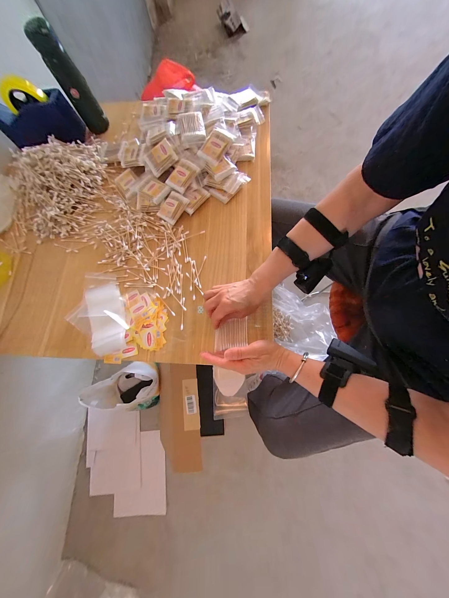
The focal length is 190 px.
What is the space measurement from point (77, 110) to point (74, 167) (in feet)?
0.641

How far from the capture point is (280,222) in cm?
50.2

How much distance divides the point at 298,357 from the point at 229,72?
71.44 inches

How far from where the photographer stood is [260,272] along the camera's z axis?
0.372 m

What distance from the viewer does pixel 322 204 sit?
12.17 inches

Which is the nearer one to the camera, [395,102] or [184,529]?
[184,529]

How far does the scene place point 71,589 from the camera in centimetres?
91.3

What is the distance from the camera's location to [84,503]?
3.002ft

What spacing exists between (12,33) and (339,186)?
1.263 m

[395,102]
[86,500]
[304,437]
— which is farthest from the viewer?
[395,102]

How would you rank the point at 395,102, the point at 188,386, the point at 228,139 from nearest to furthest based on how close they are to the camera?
the point at 228,139, the point at 188,386, the point at 395,102

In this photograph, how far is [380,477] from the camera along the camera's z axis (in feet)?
3.621

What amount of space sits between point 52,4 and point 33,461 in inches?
73.12

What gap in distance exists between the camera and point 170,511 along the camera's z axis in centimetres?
96.3

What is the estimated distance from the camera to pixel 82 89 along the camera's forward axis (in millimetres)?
494

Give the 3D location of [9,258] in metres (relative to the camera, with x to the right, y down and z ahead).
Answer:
(-0.560, -0.105, 0.502)

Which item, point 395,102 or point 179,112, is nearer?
point 179,112

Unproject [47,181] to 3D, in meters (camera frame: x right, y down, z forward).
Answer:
(-0.447, -0.296, 0.486)

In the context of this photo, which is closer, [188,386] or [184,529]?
[188,386]

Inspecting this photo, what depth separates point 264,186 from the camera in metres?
0.522

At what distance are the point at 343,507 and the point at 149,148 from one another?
69.98 inches

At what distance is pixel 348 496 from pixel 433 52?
2.695m

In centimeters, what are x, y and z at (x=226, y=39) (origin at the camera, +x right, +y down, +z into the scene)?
(1.0, -158.0, 117.1)
